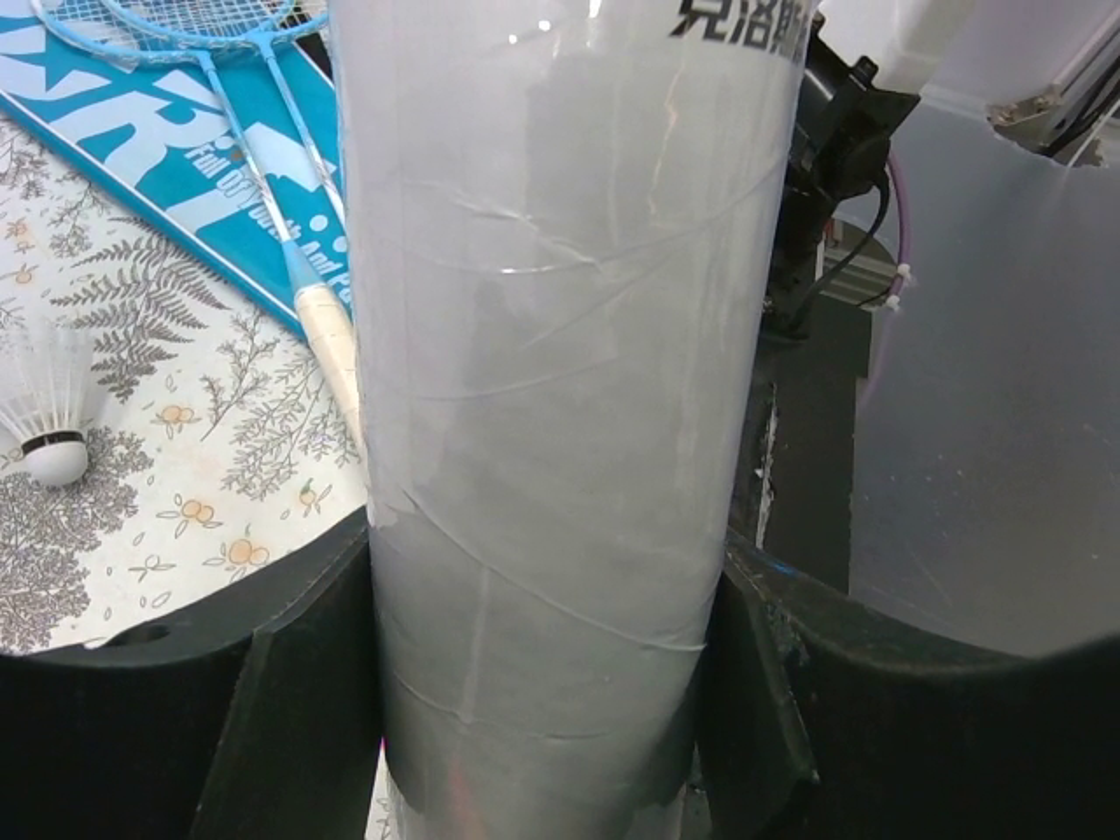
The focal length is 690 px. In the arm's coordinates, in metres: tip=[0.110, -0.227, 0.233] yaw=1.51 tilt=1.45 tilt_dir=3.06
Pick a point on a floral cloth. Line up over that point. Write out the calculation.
Floral cloth: pixel (223, 455)
Where the gripper would land: (539, 509)
Error right in the picture ≈ -0.144 m
Error up in the picture ≈ 0.121 m
Picture right, in the arm's axes = (cos(yaw), sin(yaw)) = (cos(1.51), sin(1.51)) = (0.061, 0.998)
Picture up, in the arm's axes = (-sin(yaw), cos(yaw)) = (-0.998, 0.061)
Move = error right × picture right + error up × picture up = -0.144 × (0.061, 0.998) + 0.121 × (-0.998, 0.061) = (-0.130, -0.136) m
Goal = tip + move = (0.110, -0.227) + (-0.130, -0.136) = (-0.020, -0.363) m
Length of the move = √((-0.130)² + (-0.136)²) = 0.188 m
Lined up already (within 0.02 m)? 0.188 ≥ 0.02, so no
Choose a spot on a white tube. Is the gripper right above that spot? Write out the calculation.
White tube: pixel (566, 165)
Where the gripper would land: (539, 509)
Error right in the picture ≈ -0.011 m, ignoring height (the point only appears right of the landing spot because of the viewpoint)
Error up in the picture ≈ -0.008 m, ignoring height (the point only appears above the landing spot because of the viewpoint)
Picture right, in the arm's axes = (cos(yaw), sin(yaw)) = (cos(1.51), sin(1.51)) = (0.061, 0.998)
Picture up, in the arm's axes = (-sin(yaw), cos(yaw)) = (-0.998, 0.061)
Move = error right × picture right + error up × picture up = -0.011 × (0.061, 0.998) + (-0.008) × (-0.998, 0.061) = (0.007, -0.011) m
Goal = tip + move = (0.110, -0.227) + (0.007, -0.011) = (0.117, -0.238) m
Length of the move = √(0.007² + (-0.011)²) = 0.013 m
Lined up (within 0.02 m)? 0.013 < 0.02, so yes
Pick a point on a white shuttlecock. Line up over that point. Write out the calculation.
White shuttlecock: pixel (44, 359)
Where the gripper would land: (539, 509)
Error right in the picture ≈ -0.250 m
Error up in the picture ≈ 0.169 m
Picture right, in the arm's axes = (cos(yaw), sin(yaw)) = (cos(1.51), sin(1.51)) = (0.061, 0.998)
Picture up, in the arm's axes = (-sin(yaw), cos(yaw)) = (-0.998, 0.061)
Move = error right × picture right + error up × picture up = -0.250 × (0.061, 0.998) + 0.169 × (-0.998, 0.061) = (-0.184, -0.239) m
Goal = tip + move = (0.110, -0.227) + (-0.184, -0.239) = (-0.074, -0.466) m
Length of the move = √((-0.184)² + (-0.239)²) = 0.302 m
Lined up already (within 0.02 m)? 0.302 ≥ 0.02, so no
